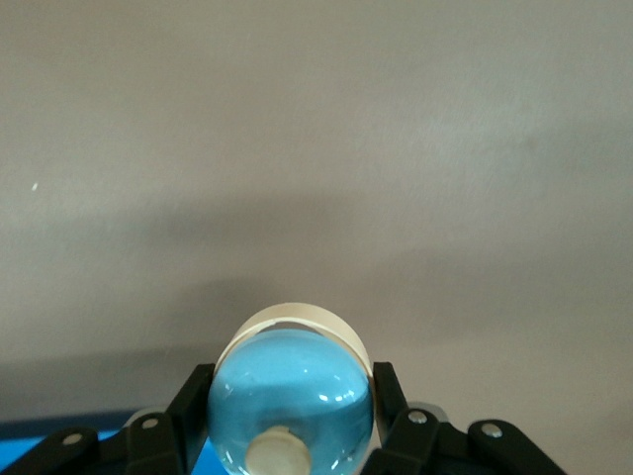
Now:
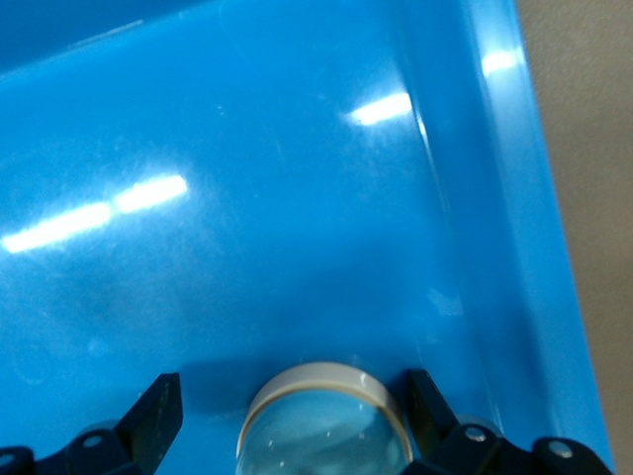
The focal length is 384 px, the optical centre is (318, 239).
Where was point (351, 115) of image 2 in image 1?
out of view
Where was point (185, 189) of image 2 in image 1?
out of view
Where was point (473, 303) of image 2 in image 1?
out of view
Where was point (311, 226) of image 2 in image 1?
out of view
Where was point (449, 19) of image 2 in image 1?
out of view
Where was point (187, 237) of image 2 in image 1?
out of view
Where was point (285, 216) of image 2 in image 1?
out of view
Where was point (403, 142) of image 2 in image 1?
out of view
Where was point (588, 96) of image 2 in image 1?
out of view
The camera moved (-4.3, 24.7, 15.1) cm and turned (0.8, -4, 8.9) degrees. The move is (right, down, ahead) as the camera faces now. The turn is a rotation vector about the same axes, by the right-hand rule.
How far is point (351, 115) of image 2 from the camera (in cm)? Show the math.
In image 1: out of view, so can't triangulate
Estimated depth ≈ 13.2 cm
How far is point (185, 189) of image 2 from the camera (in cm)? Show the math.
In image 1: out of view, so can't triangulate
Estimated depth ≈ 14.0 cm
